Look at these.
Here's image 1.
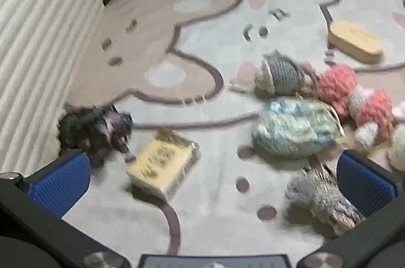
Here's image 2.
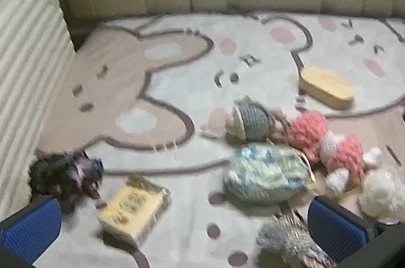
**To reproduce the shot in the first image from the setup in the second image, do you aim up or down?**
down

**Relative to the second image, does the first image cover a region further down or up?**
down

